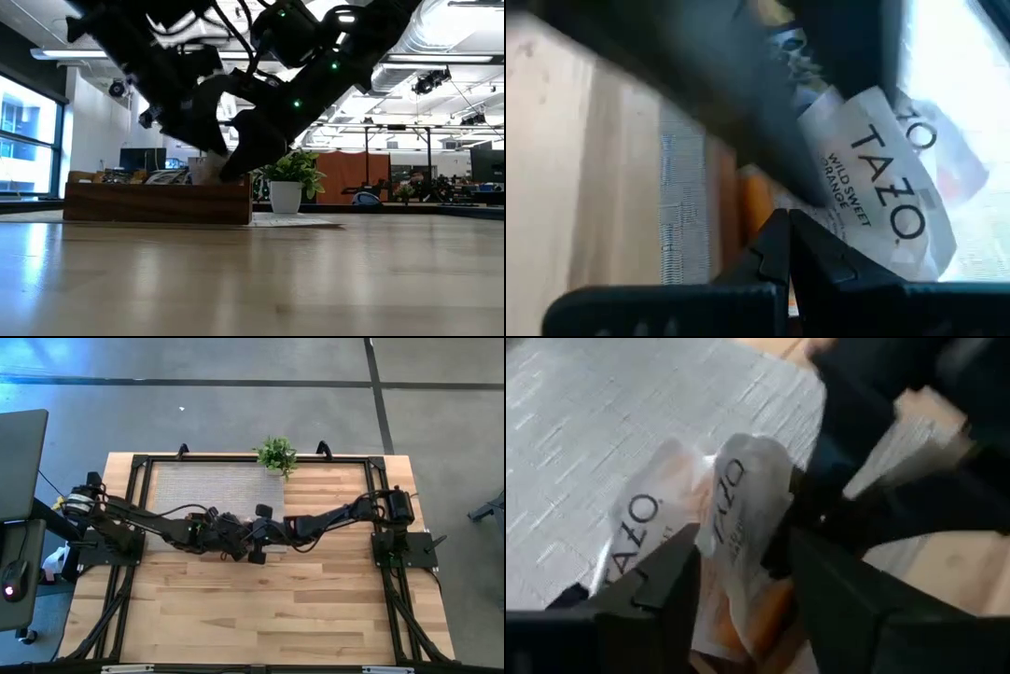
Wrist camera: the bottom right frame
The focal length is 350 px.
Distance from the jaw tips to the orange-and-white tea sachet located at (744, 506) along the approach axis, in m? 0.026m
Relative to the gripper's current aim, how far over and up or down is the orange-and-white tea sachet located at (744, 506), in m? 0.001m to the left, 0.001m up
